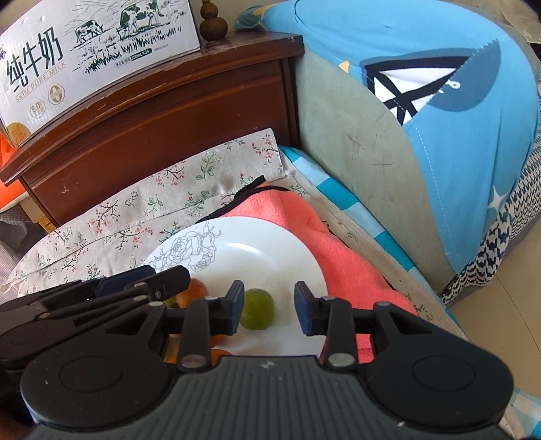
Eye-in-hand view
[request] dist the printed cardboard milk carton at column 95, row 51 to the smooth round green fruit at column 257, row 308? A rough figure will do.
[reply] 382 mm
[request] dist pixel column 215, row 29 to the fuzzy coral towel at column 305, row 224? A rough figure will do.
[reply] 419 mm
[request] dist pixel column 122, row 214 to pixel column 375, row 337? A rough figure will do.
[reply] 346 mm
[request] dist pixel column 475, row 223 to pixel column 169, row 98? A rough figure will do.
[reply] 356 mm
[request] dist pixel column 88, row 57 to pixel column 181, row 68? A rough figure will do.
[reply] 154 mm
